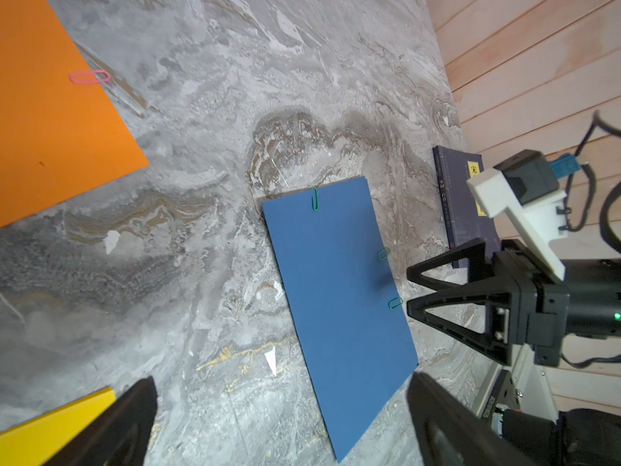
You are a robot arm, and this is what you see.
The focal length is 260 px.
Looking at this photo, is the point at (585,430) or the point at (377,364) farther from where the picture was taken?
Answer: The point at (585,430).
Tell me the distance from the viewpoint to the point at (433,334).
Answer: 14 inches.
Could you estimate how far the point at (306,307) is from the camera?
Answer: 9 inches.
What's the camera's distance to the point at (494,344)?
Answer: 9 inches.
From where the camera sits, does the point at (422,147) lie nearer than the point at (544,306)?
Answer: No.
